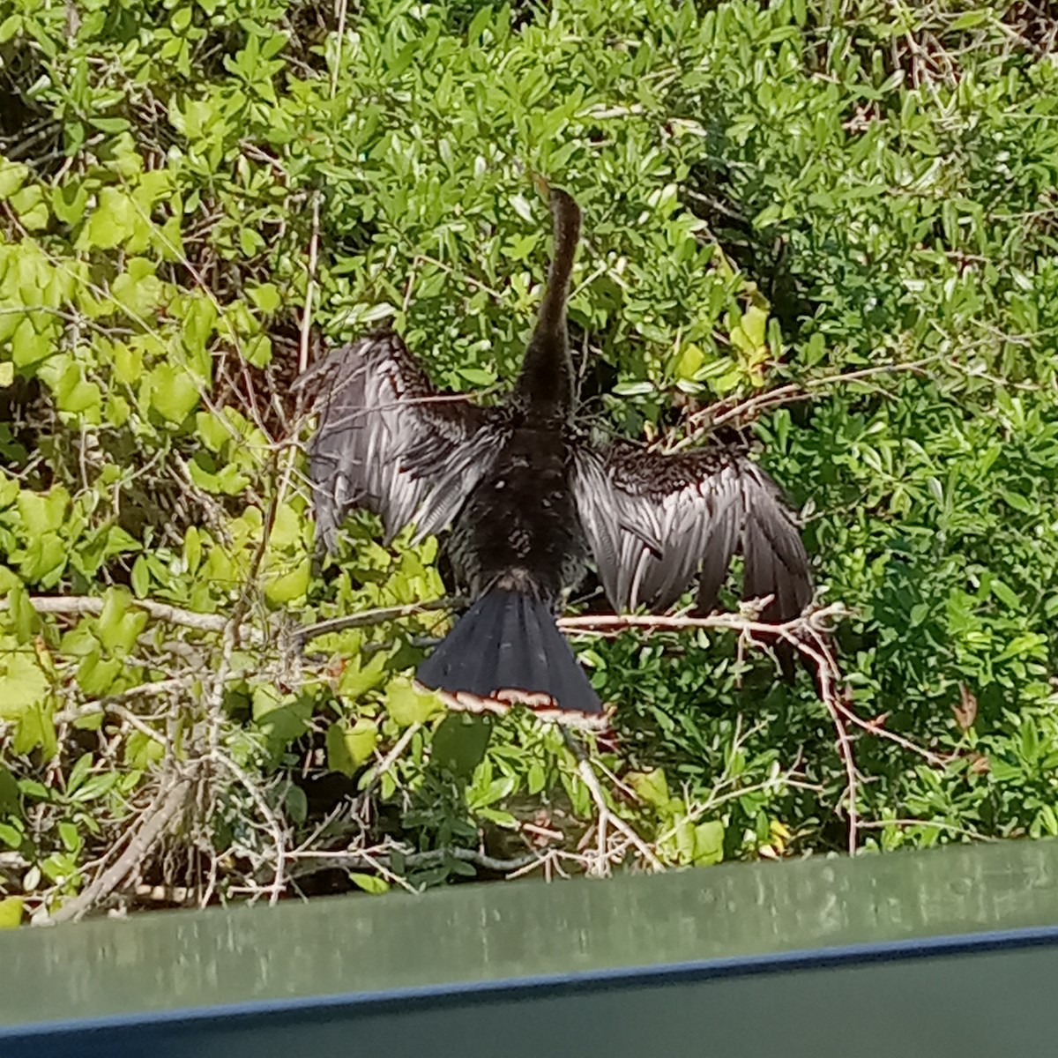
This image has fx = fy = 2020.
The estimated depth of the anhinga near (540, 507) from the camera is 2.75 m.
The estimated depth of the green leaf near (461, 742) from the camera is 2.62 m.
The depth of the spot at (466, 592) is 2.75 m.
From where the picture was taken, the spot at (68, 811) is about 2.62 m away.
